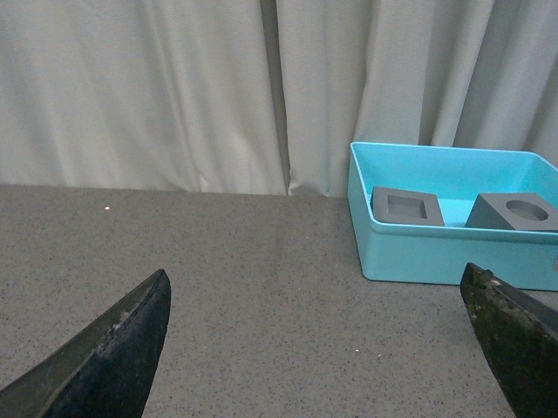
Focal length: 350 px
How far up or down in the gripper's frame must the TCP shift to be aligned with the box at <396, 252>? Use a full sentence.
The TCP, moving up or down in the tool frame to center on the box at <396, 252>, needs to go 18.9 cm down.
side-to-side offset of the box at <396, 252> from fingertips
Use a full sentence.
To be in line with the box at <396, 252>, the fingertips should slide 13.6 cm to the right.
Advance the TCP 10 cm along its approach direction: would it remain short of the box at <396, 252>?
Yes.
